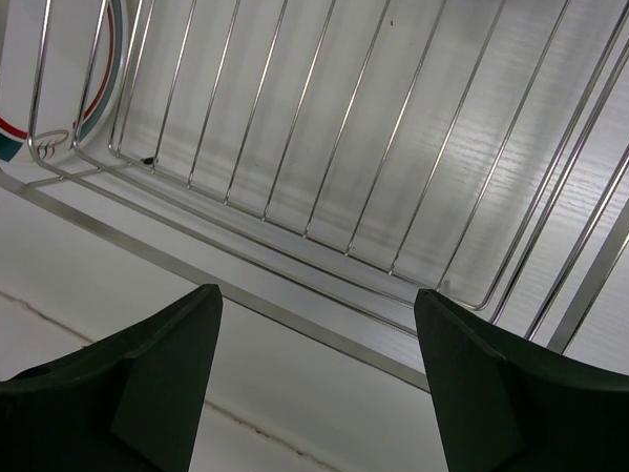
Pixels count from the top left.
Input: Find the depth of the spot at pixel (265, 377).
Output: about 316 millimeters
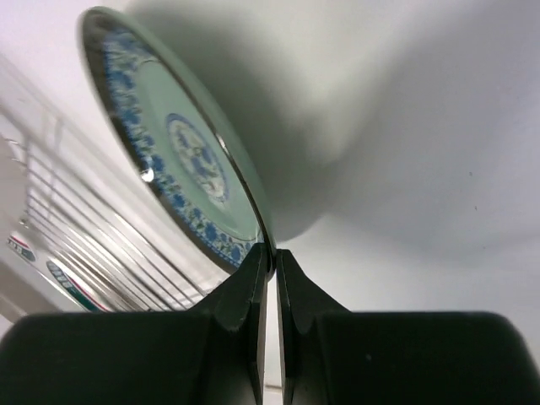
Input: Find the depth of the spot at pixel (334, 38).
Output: about 116 millimeters
